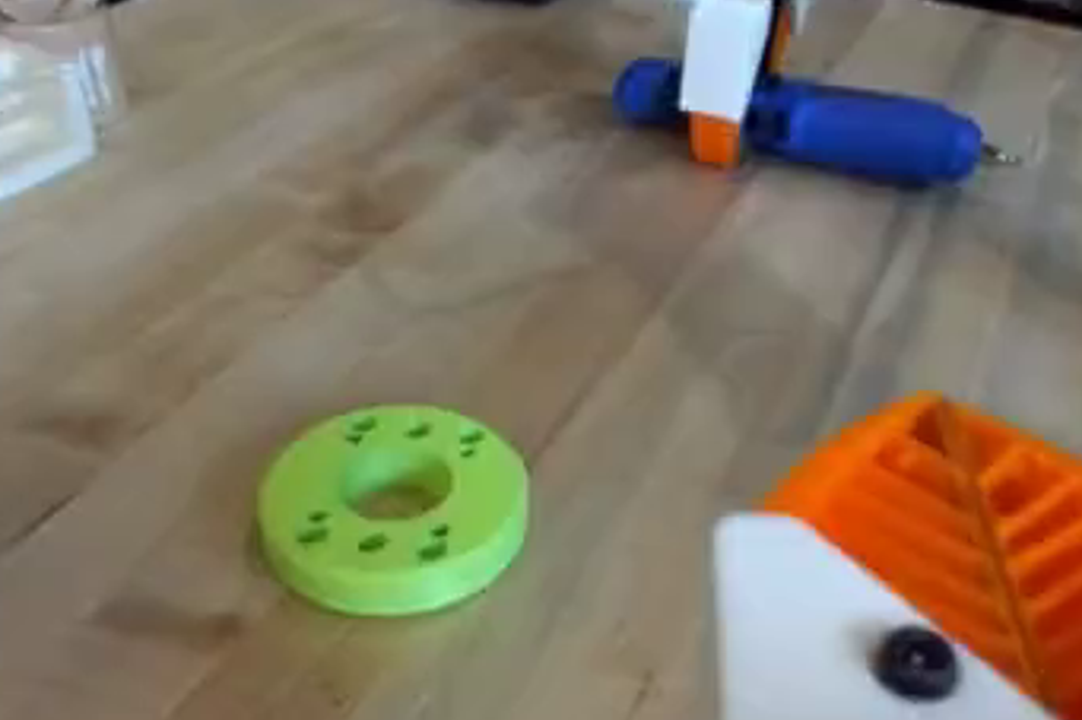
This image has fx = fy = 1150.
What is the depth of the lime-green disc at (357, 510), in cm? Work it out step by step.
Physical size ≈ 8.7 cm
Endpoints: (258, 510), (525, 510)
Size in pixels = 525 - 258 = 267 px
Distance = focal length * physical size / size in pixels = 1150 * 8.7 / 267 = 37.5 cm
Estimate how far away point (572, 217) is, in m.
0.597
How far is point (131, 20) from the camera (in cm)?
75.8
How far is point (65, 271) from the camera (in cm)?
51.9
